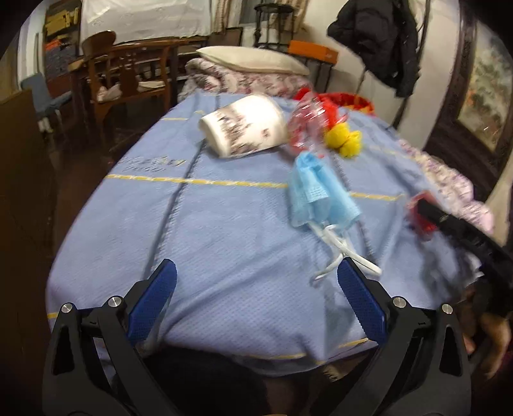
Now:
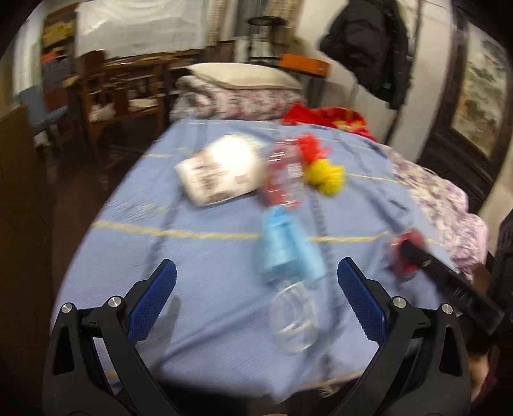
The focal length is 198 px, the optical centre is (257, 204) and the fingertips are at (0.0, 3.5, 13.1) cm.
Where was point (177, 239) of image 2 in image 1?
[200, 185]
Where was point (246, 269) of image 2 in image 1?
[275, 214]
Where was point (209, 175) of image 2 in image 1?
[236, 125]
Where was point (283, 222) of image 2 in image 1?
[314, 166]
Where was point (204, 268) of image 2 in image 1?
[230, 213]
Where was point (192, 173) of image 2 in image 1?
[216, 124]
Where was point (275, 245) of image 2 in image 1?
[308, 186]
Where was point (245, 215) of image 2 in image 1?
[269, 167]
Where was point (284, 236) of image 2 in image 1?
[316, 178]
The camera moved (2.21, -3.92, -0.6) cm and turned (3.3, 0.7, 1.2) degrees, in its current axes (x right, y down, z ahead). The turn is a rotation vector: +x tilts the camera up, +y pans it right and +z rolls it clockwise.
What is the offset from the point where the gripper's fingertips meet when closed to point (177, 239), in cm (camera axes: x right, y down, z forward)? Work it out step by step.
Same point in image 1: (200, 185)
Lens distortion: too large to triangulate
Estimated depth: about 17.8 cm
Right of the camera: about -7.7 cm
Down from the camera: about 3.3 cm
From the fingertips = (right, down, depth) - fingertips = (-7.7, 3.3, 17.8) - (0.0, 3.5, 13.1) = (-7.7, -0.2, 4.7) cm
Would the fingertips close on that exact spot? no
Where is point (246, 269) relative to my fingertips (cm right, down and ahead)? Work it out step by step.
Same point in image 1: (275, 214)
Lens distortion: small
Corrected for the turn = (275, 214) rotated by (-3.3, -0.7, -1.2) degrees = (273, 225)
Shift in y = 225 - 269 = -44 px
Pixels from centre = 225 - 204 = 21 px
Depth = (focal length * move down - pixels from centre * move ahead) / shift = (198 * (-3.92) - 21 * (-0.6)) / (-44) = (-776.16 - (-12.6)) / (-44) = -763.56 / (-44) = 17.4 cm
Right of the camera: about -0.9 cm
Down from the camera: about 5.9 cm
From the fingertips = (right, down, depth) - fingertips = (-0.9, 5.9, 17.4) - (0.0, 3.5, 13.1) = (-0.9, 2.4, 4.3) cm
Would the fingertips close on that exact spot? no
